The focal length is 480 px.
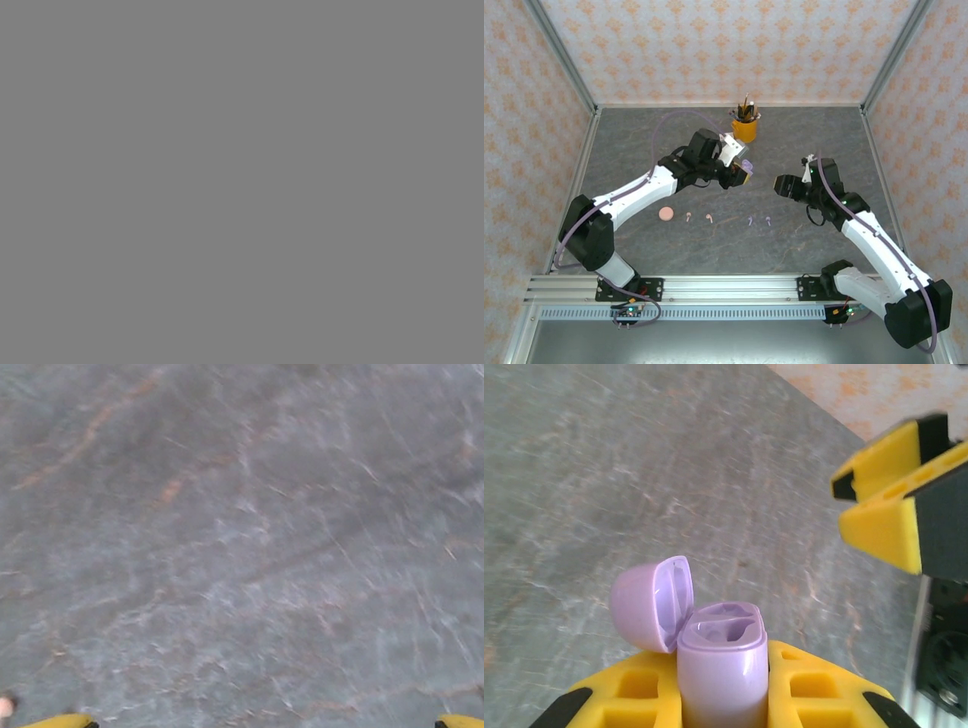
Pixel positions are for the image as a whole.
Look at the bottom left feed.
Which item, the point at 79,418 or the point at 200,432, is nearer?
the point at 200,432

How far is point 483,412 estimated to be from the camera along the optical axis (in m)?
0.24

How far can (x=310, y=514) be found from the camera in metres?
0.28

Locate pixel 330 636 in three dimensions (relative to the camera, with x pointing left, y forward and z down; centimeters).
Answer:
(-4.8, 25.9, 4.9)

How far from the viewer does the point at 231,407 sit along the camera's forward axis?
0.33 metres

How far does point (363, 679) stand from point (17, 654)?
0.28 meters

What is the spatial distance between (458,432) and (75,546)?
11.26 inches

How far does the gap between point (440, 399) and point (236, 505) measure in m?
0.14

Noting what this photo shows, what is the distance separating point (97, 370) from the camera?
16.63 inches

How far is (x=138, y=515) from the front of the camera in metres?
0.35

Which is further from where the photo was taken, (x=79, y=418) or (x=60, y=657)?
(x=79, y=418)

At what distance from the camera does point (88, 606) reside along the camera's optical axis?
36.0cm

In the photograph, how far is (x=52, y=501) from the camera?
41.2 cm

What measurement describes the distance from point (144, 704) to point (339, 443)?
0.21 m

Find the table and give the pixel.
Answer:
(356, 511)

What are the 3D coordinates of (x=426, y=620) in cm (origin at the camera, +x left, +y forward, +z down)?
(-9.2, 23.5, 3.7)

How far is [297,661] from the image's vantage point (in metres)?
0.27

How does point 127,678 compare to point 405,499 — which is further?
point 127,678
